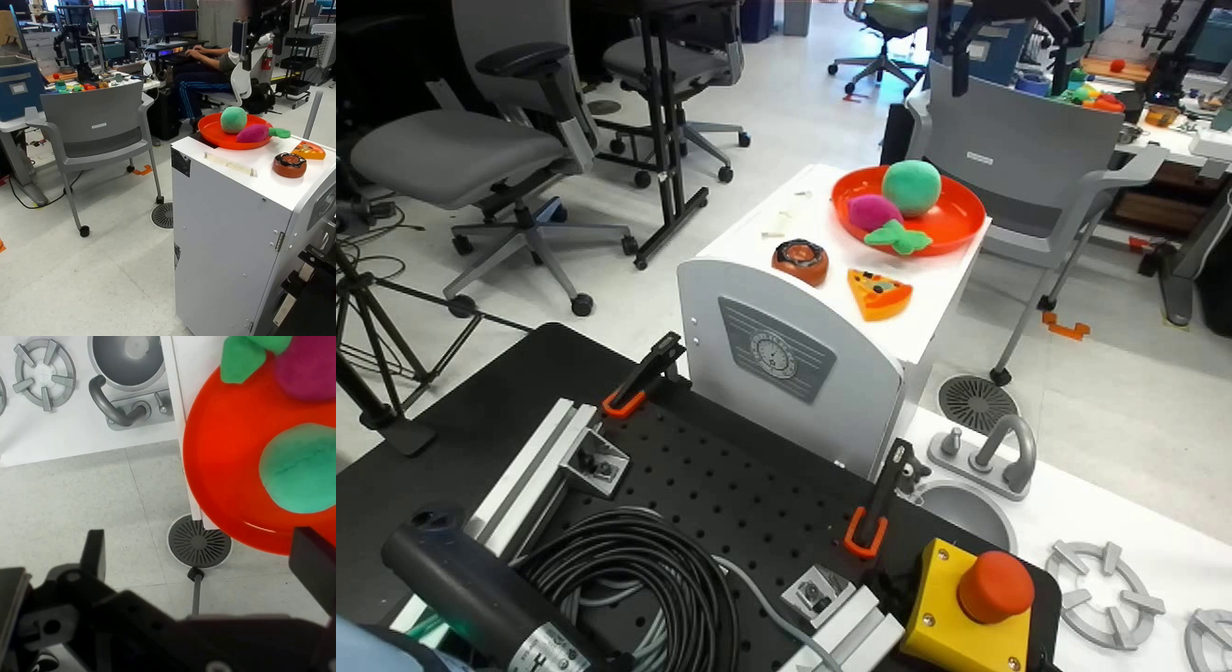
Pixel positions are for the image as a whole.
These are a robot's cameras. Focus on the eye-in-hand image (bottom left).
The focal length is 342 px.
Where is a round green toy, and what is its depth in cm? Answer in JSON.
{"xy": [316, 469], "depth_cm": 22.0}
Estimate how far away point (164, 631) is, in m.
0.083
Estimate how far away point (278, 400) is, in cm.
26.0
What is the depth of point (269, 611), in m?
1.244
